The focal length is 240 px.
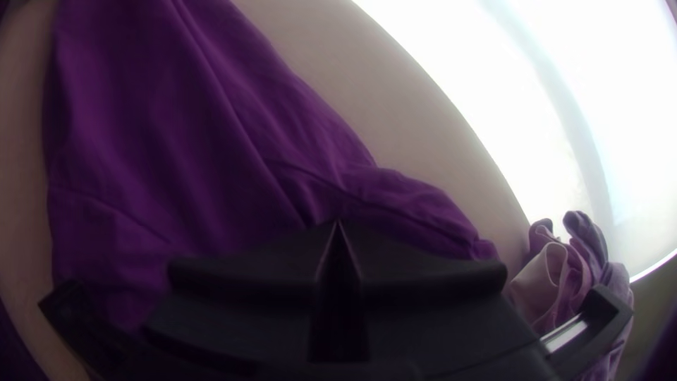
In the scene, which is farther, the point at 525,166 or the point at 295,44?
the point at 525,166

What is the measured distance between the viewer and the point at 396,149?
0.183 metres

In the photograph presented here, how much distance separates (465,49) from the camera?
1.127 feet

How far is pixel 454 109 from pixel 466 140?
4.8cm

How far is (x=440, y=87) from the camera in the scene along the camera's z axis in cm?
29.2

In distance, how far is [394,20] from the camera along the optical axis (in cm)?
33.0

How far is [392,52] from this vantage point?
10.31 inches

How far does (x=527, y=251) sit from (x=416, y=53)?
0.317 meters

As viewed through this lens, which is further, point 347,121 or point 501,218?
point 501,218

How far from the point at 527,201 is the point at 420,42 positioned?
1.071 ft

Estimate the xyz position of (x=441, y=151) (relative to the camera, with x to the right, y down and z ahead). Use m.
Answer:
(0.098, -0.010, 0.218)

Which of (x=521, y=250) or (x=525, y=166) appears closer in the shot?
(x=521, y=250)

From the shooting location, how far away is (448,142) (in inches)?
9.19

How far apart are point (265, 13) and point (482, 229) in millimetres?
291

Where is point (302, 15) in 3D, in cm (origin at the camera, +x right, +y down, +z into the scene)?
(-3.6, -14.6, 20.8)

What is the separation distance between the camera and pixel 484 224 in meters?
0.209

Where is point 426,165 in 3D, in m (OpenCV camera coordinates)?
(0.073, 0.003, 0.195)

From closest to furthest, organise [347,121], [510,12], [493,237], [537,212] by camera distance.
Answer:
1. [347,121]
2. [493,237]
3. [510,12]
4. [537,212]

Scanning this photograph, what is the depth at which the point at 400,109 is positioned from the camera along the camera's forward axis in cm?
21.2

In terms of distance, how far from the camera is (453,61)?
0.360 metres

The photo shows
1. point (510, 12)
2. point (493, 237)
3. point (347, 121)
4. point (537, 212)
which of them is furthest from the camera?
point (537, 212)

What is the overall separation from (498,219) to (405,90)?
18.3cm

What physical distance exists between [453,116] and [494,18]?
21.8 centimetres
